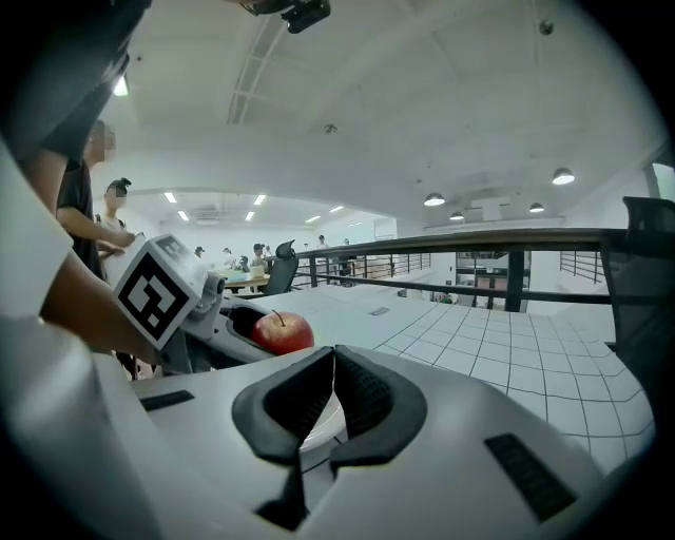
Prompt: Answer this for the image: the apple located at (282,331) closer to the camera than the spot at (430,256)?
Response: Yes.

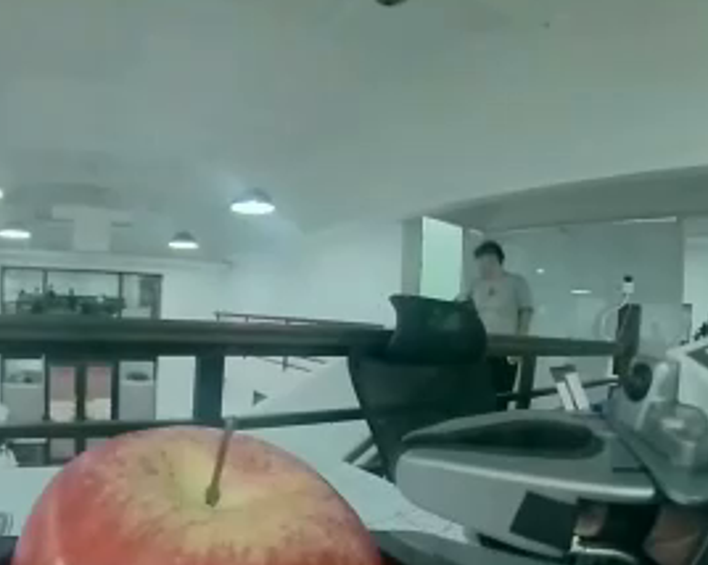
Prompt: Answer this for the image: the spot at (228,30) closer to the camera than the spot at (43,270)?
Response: Yes.

